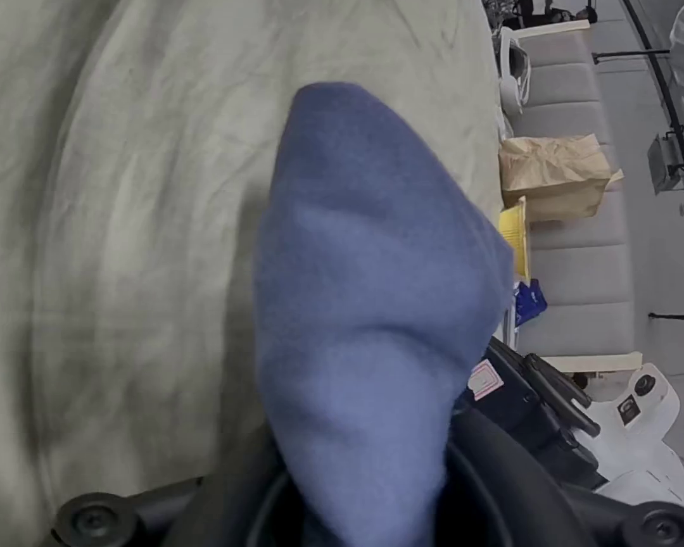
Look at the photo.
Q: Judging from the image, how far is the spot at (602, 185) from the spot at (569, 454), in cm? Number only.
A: 72.5
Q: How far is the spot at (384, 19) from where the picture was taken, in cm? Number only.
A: 19.3
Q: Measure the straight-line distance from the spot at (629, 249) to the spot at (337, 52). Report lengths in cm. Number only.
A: 105.3
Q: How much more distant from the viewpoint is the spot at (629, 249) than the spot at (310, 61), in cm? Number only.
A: 67.7
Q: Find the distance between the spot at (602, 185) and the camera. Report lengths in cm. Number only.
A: 63.4
